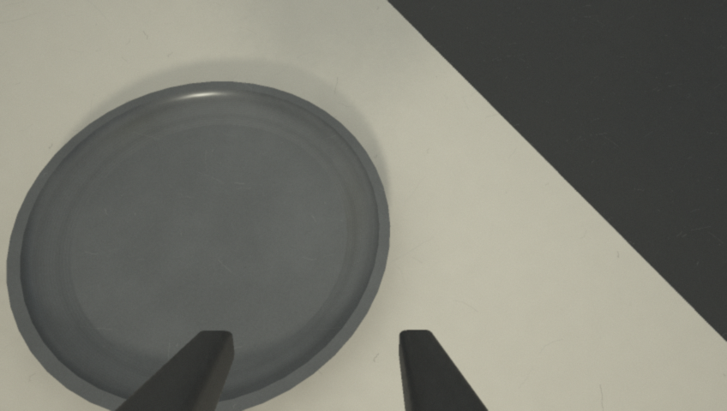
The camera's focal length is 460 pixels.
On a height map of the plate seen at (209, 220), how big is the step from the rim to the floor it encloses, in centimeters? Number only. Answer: 1.1
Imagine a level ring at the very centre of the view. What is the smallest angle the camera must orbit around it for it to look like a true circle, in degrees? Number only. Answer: 28
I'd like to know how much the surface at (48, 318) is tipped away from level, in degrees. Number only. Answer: 40
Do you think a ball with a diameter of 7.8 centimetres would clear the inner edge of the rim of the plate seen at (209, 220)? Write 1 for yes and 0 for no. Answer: 1
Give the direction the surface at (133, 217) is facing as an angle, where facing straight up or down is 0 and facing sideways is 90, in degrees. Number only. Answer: 0
